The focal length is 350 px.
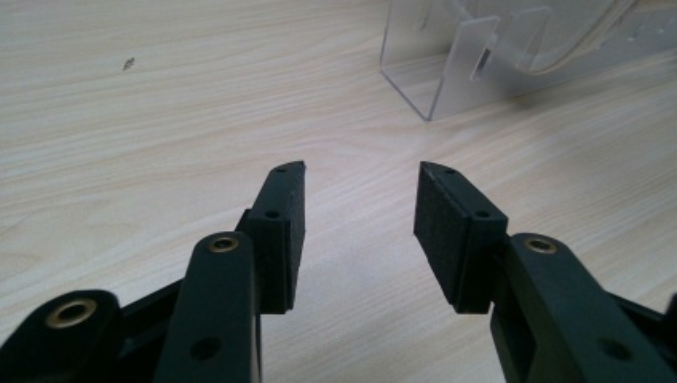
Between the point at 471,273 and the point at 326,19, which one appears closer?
the point at 471,273

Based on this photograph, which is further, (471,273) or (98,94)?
(98,94)

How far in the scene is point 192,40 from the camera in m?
0.272

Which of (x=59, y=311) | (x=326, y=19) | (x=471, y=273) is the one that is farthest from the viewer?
(x=326, y=19)

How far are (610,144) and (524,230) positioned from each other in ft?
0.367

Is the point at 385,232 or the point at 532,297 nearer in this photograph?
the point at 532,297

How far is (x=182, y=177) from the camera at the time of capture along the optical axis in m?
0.189

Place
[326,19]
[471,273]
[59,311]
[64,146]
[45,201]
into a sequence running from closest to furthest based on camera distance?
[59,311] → [471,273] → [45,201] → [64,146] → [326,19]

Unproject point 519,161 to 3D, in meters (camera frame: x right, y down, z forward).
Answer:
(0.113, -0.019, 0.216)

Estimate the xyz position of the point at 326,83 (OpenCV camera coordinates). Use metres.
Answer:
(-0.009, -0.078, 0.251)

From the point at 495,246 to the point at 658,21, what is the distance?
0.315 metres

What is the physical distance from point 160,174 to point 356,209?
0.358 feet

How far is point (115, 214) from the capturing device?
0.172 metres

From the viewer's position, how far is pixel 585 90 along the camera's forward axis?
0.887 feet

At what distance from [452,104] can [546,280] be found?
18.5 cm

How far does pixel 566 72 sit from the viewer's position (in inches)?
10.32

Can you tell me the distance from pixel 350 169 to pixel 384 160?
0.022 m

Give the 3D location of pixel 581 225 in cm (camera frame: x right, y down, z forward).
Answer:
(13.4, 1.9, 18.9)

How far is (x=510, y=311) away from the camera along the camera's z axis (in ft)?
0.241

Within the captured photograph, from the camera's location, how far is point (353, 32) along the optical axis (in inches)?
11.73

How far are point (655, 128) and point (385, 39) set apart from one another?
0.204 metres

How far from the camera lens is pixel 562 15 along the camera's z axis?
19.1cm

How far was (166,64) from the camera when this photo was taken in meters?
0.251
